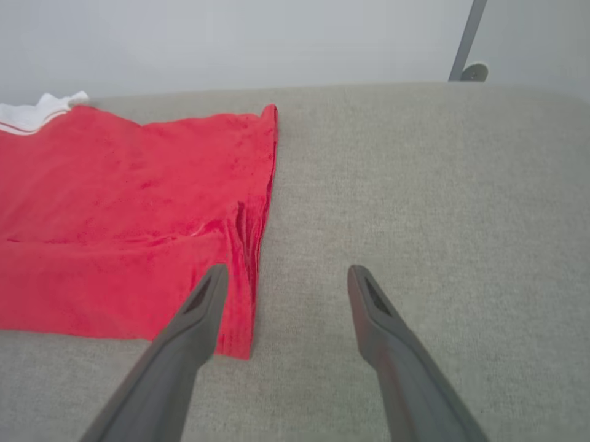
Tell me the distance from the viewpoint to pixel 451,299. approx. 20.6 centimetres
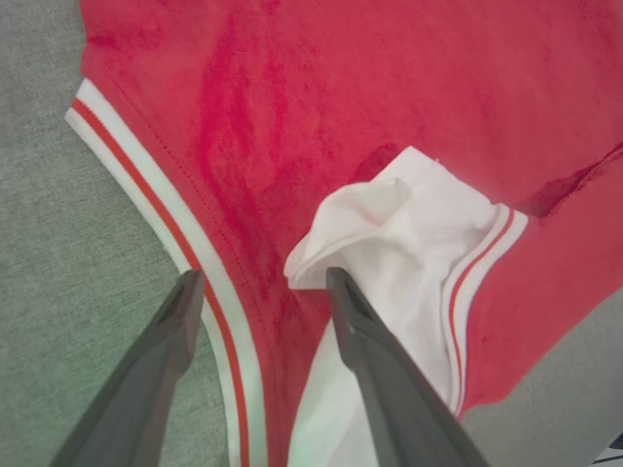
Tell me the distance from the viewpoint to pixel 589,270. approx. 20.5 centimetres
